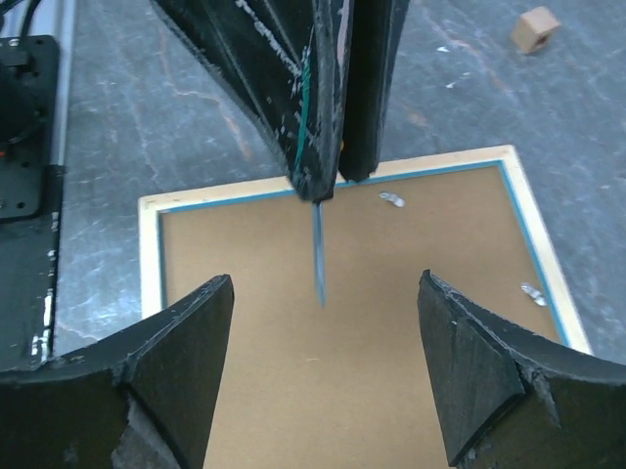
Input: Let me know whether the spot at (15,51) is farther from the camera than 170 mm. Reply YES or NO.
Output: YES.
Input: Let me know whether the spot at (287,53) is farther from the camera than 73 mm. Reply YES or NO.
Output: YES.
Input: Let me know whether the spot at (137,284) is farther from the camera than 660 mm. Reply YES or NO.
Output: NO.
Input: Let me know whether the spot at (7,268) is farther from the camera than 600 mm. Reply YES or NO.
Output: NO.
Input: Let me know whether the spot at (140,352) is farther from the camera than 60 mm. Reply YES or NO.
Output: YES.
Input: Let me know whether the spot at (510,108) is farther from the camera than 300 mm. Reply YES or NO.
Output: YES.
